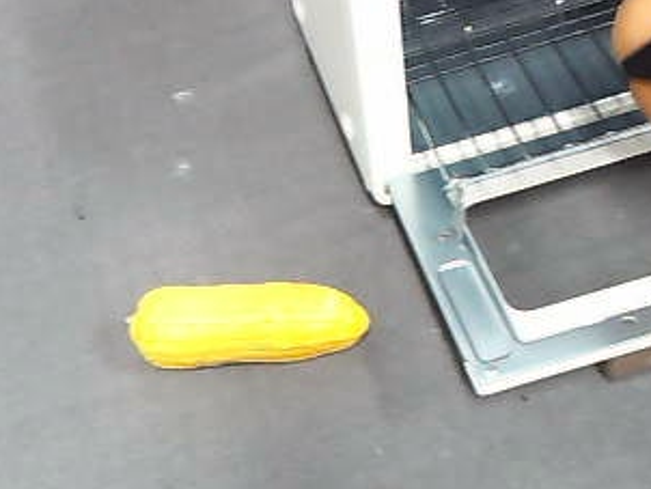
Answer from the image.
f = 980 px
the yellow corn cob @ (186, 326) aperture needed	1.7 in
